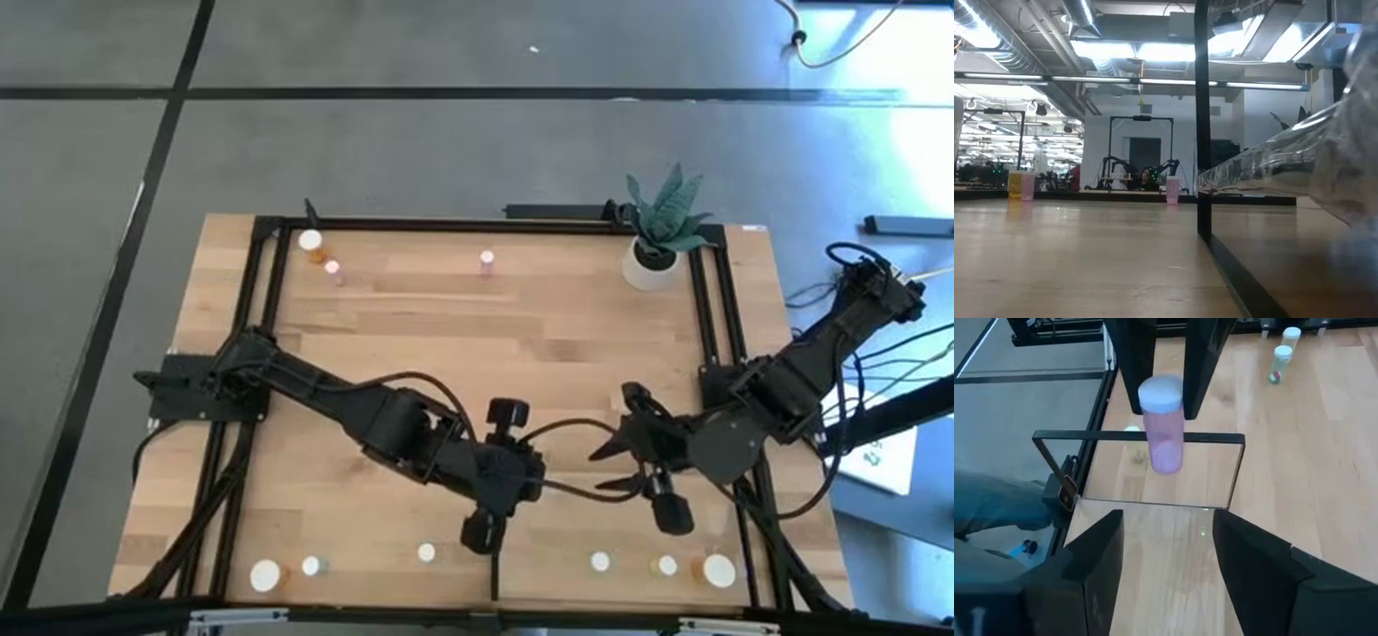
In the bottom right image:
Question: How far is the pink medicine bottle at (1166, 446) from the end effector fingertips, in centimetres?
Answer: 7.6

